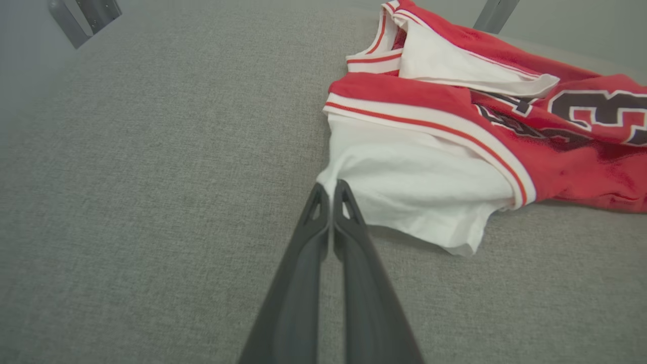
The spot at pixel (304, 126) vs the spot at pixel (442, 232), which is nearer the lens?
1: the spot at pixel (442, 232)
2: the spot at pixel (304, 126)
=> 1
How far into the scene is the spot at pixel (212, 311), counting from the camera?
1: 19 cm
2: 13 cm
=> 2
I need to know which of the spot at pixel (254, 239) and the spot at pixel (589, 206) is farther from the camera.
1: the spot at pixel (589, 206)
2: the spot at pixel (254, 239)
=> 1
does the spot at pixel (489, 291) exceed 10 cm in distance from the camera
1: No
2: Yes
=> 2
